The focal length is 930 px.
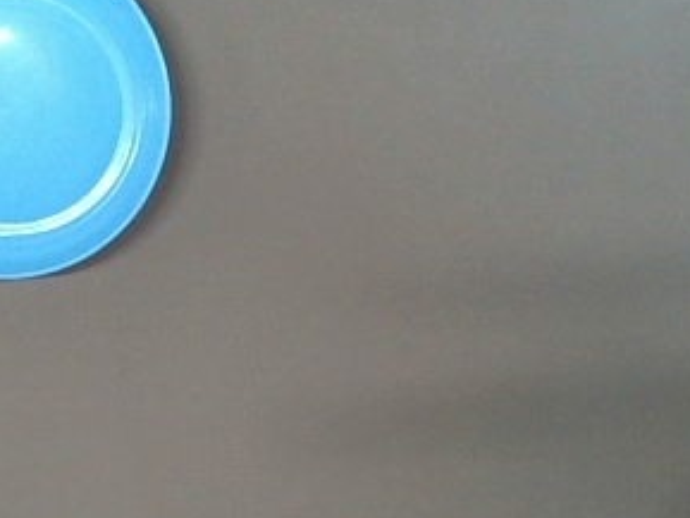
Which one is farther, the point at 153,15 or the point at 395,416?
the point at 395,416

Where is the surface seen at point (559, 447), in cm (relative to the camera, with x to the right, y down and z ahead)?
(13.8, 12.4, 62.8)

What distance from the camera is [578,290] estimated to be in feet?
2.004

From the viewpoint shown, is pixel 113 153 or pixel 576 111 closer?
pixel 113 153

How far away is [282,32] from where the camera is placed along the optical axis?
55.4 centimetres

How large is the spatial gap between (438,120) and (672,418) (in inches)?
9.90

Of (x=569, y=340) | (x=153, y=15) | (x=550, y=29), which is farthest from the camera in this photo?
(x=569, y=340)

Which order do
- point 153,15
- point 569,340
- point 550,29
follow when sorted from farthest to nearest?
point 569,340 > point 550,29 > point 153,15

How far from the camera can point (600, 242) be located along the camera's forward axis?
0.608 m

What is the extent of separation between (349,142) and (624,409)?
0.252m

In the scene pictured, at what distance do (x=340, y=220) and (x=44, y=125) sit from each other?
7.42 inches

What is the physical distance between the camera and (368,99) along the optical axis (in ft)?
1.867

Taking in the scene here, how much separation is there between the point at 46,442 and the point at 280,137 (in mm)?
246

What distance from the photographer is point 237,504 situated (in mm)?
601

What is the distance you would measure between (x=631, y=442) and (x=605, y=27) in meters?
0.264

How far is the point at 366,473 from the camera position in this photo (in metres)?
0.611

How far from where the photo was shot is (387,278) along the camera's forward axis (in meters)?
0.590

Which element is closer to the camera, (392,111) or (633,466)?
(392,111)

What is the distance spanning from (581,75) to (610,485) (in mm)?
267

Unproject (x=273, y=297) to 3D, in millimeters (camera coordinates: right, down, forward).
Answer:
(-46, 24, 580)

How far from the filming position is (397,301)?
594 mm

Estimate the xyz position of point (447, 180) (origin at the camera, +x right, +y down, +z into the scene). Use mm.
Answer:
(60, -47, 585)

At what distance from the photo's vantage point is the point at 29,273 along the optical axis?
0.531m
